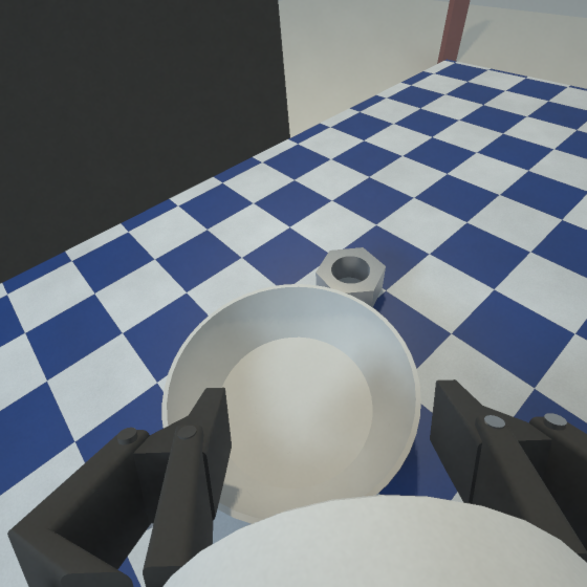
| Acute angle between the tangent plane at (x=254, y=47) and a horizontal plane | 90° |
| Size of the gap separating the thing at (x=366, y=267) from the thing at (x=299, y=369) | 12 millimeters |
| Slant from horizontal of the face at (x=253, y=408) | 0° |
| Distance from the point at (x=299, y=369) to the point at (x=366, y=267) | 68 millimeters |
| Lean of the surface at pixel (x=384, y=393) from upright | 37° |
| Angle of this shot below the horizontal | 49° |
